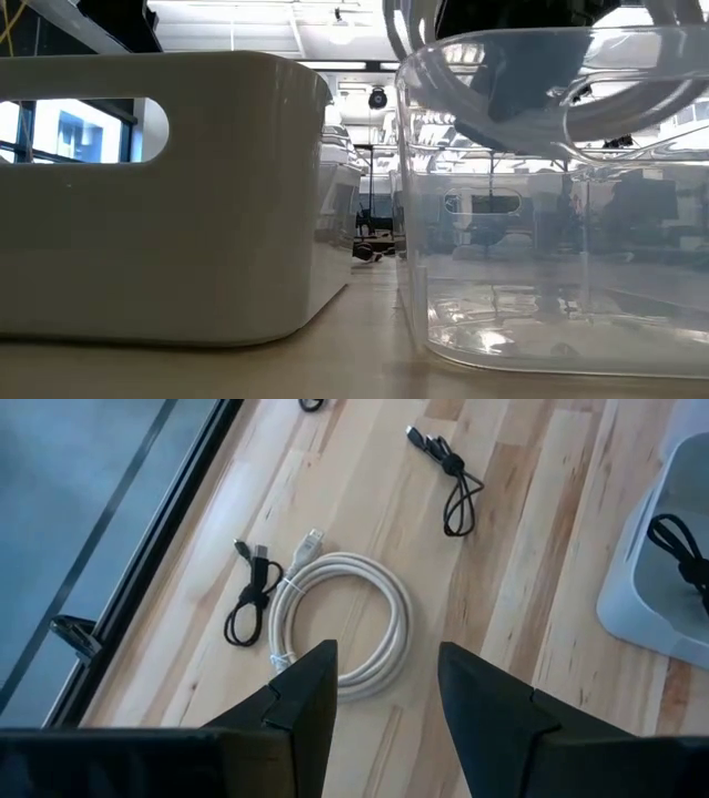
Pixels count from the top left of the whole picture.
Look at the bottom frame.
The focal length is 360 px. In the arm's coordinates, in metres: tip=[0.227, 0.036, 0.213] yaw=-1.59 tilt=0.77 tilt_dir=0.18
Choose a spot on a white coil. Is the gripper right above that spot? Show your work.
White coil: at (344, 625)
Where the gripper would land: (418, 723)
Error right in the picture: about -0.065 m
Error up in the picture: about 0.089 m
Picture right, in the arm's axes = (cos(yaw), sin(yaw)) = (cos(-1.59), sin(-1.59)) = (-0.019, -1.000)
Picture up, in the arm's axes = (-sin(yaw), cos(yaw)) = (1.000, -0.019)
Move = error right * picture right + error up * picture up = -0.065 * (-0.019, -1.000) + 0.089 * (1.000, -0.019) = (0.090, 0.063) m
New position = tip + move = (0.227, 0.036) + (0.090, 0.063) = (0.317, 0.099) m
Length of the move = sqrt(0.090^2 + 0.063^2) = 0.110 m
Lined up (within 0.02 m)? 0.110 >= 0.02, so no
